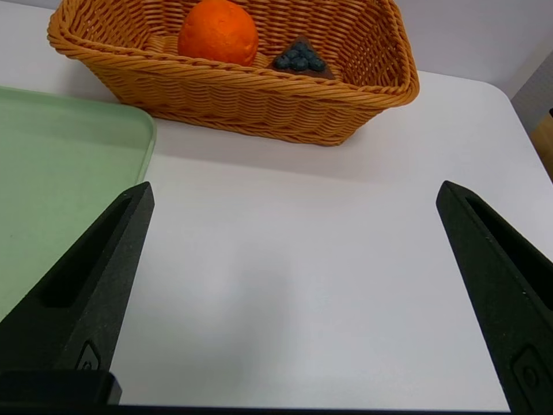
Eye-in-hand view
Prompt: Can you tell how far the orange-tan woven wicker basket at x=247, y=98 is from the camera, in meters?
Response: 0.31

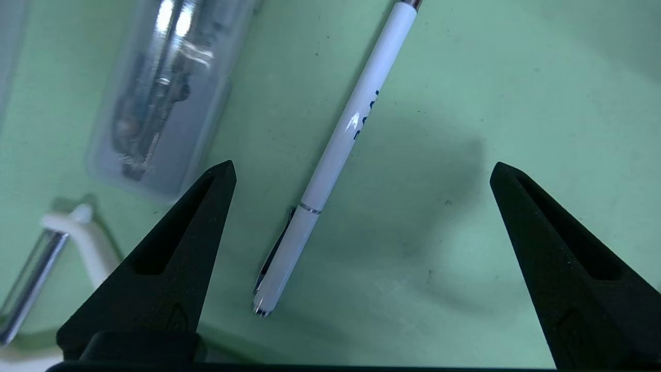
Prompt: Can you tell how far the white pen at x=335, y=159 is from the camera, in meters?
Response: 0.13

